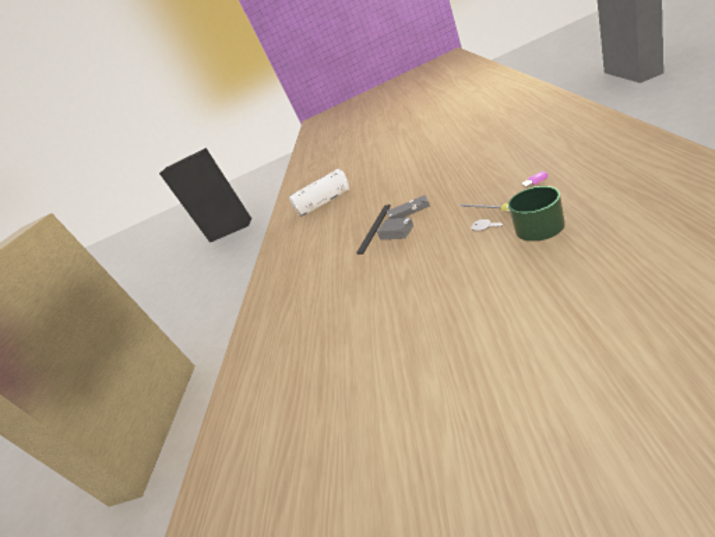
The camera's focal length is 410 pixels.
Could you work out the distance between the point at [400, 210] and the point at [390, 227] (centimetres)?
about 6.2 cm
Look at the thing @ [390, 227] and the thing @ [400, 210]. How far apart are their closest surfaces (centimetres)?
about 1.6 cm
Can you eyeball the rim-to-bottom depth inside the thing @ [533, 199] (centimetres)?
about 4.2 cm
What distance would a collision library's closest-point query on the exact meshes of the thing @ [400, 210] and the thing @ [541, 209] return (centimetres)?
about 18.4 cm
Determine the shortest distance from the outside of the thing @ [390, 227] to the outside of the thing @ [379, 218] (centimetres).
about 2.0 cm
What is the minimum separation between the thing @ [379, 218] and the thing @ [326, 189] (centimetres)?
about 15.9 cm
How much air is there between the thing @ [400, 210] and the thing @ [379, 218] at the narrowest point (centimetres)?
about 1.0 cm
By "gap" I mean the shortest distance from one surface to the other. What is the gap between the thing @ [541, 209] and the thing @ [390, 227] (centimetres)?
about 17.4 cm
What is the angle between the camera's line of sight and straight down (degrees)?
about 59 deg
